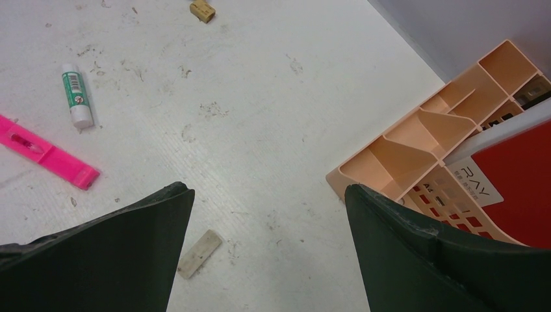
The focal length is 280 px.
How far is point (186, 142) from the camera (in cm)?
35.6
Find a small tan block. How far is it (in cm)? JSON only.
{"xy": [201, 13], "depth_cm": 41.1}
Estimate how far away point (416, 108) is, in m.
0.390
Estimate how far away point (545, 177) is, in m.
0.262
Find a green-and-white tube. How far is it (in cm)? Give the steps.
Pixel: (75, 89)
Edges: (69, 63), (84, 128)
Apparent size = √((84 − 69)² + (128 − 63)²) = 67 px
Physical size ≈ 8.3 cm
Distance from the camera = focal length × physical size ÷ apparent size = 280 × 8.3 ÷ 67 = 34.7 cm
